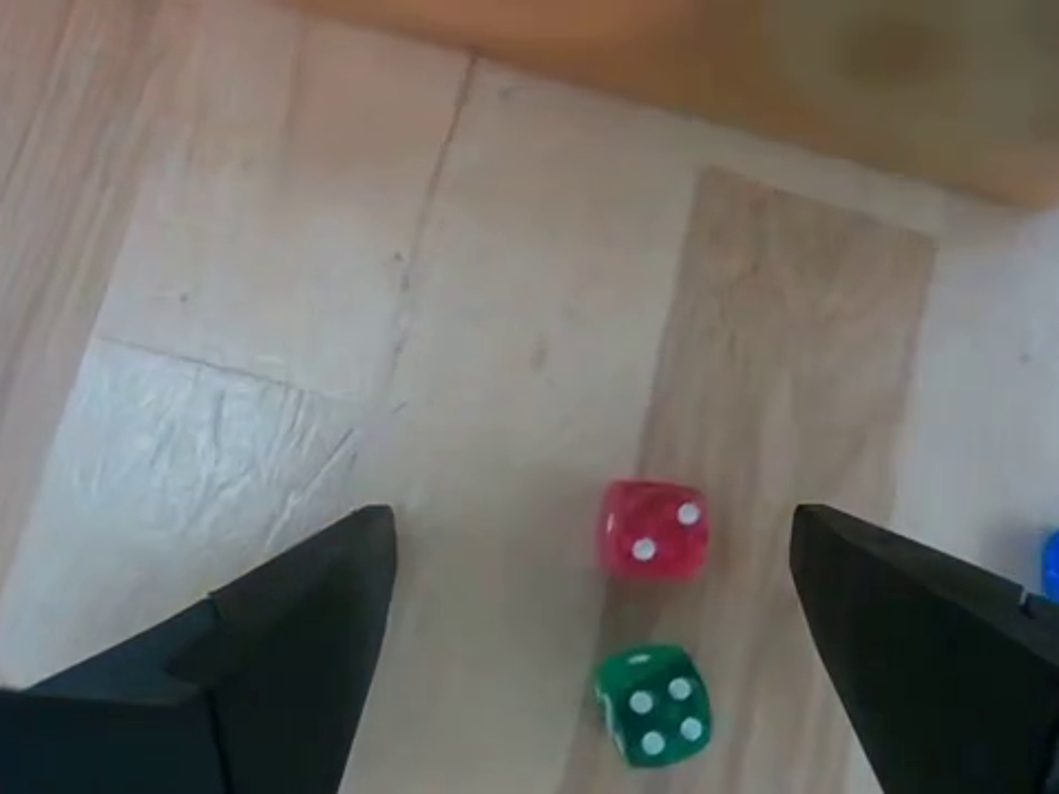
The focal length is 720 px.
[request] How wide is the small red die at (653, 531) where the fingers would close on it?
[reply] 0.015 m
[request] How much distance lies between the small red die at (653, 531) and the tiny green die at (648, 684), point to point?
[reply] 0.022 m
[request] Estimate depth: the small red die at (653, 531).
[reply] 0.103 m
